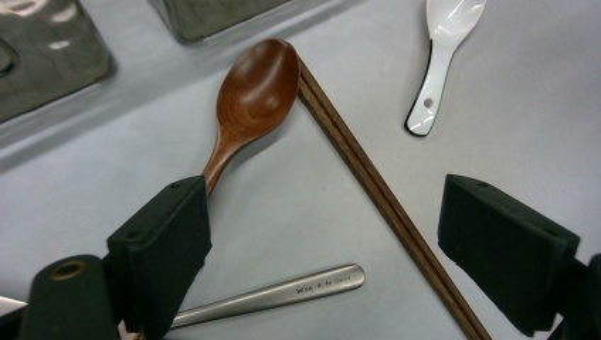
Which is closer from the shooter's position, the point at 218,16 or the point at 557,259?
the point at 557,259

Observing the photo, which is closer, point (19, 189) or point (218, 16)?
point (19, 189)

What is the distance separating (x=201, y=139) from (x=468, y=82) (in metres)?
0.186

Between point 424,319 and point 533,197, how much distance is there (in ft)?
0.368

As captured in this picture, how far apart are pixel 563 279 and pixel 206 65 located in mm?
184

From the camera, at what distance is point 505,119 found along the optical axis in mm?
214

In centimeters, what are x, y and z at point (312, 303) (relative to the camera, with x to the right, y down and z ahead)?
(0.7, 6.9, 15.7)

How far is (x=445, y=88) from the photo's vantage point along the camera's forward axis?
0.695 feet

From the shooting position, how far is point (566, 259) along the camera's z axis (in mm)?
63

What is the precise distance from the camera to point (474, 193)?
8.2 centimetres

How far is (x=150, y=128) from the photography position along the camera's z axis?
0.167 metres

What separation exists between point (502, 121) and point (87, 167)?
259mm

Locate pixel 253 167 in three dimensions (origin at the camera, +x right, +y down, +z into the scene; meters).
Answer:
(-0.025, -0.001, 0.171)

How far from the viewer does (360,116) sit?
0.633ft

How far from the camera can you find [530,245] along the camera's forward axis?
6.7cm

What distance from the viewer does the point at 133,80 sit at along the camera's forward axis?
0.173m

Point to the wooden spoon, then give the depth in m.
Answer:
(251, 95), 0.164 m

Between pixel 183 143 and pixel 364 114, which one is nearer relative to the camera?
pixel 183 143
